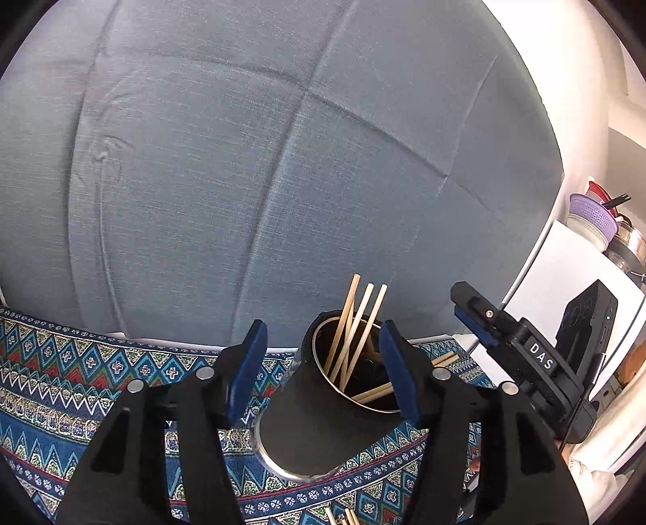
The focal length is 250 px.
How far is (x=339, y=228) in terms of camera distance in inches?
10.39

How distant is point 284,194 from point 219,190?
59 mm

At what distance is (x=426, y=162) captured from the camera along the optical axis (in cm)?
25.6

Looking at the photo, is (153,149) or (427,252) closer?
(153,149)

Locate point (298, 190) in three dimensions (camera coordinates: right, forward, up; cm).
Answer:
(-2.2, 22.2, 6.7)

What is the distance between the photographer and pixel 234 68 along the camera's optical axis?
14.0 centimetres

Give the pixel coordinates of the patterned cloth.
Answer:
[61, 384]

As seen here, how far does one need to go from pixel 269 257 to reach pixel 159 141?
0.156m

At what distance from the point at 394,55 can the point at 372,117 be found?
0.077m

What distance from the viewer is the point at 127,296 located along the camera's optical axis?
209 millimetres

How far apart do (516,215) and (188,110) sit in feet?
1.952

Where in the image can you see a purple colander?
(594,218)

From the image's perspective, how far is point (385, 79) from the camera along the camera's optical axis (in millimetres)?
187

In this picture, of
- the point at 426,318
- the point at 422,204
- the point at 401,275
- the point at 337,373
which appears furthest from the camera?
the point at 426,318

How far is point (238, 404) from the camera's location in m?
0.074

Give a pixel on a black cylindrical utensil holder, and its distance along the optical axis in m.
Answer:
(315,420), 0.147 m

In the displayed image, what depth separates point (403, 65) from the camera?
0.598ft

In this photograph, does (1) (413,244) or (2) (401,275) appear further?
(2) (401,275)

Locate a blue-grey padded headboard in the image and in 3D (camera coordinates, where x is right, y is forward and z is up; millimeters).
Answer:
(263,162), at (-50, 195, 86)

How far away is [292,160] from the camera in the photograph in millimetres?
203

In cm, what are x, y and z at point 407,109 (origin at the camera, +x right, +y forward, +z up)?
(8.9, 21.2, 15.9)
